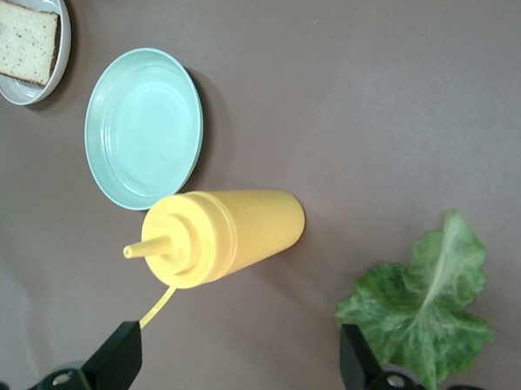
The approach depth from the fingertips to the lettuce leaf seen at (407,309) is about 12.8 cm.
The forward distance from the fingertips along the approach axis to the yellow bottle seen at (200,236) is 4.9 cm.
With respect to the gripper tips, the lateral displacement of the lettuce leaf seen at (407,309) is 13.6 cm to the right.
Centering the tool tip on the yellow bottle seen at (200,236) calls for a sideways translation of 2.9 cm to the left.
